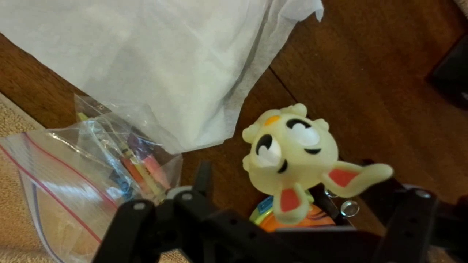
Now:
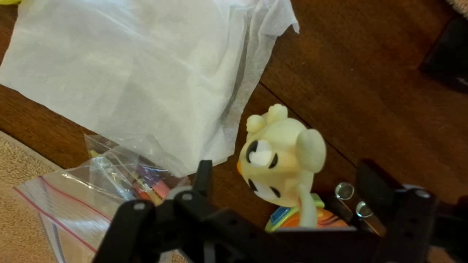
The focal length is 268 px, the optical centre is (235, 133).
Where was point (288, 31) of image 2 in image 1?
[308, 18]
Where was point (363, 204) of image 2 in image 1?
[349, 203]
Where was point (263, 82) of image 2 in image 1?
[272, 67]
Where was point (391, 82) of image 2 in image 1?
[397, 87]
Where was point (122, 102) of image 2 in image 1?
[121, 65]
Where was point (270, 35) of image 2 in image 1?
[290, 19]
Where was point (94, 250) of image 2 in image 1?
[79, 220]
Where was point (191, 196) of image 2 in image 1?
on the gripper
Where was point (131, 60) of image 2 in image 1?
[138, 21]
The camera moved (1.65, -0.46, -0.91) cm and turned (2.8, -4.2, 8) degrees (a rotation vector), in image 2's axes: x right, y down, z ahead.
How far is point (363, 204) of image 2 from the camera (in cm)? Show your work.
In image 1: (349, 203)
Lens distortion: small
Without the rotation = (349, 203) rotated by (-2.8, 4.2, -8) degrees = (385, 201)
Parallax in x = 385 − 363 = 22 px
Pixels from centre = 385 − 235 = 150 px
Depth = (focal length × move right − pixels from centre × move ahead) / parallax = (268 × 1.65 − 150 × (-0.91)) / 22 = (442.2 − (-136.5)) / 22 = 578.7 / 22 = 26.3 cm
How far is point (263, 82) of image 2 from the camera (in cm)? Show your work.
In image 1: (272, 67)
Lens distortion: small
Without the rotation = (272, 67) rotated by (-2.8, 4.2, -8) degrees = (283, 74)
Parallax in x = 283 − 263 = 20 px
Pixels from centre = 283 − 235 = 48 px
Depth = (focal length × move right − pixels from centre × move ahead) / parallax = (268 × 1.65 − 48 × (-0.91)) / 20 = (442.2 − (-43.68)) / 20 = 485.88 / 20 = 24.3 cm
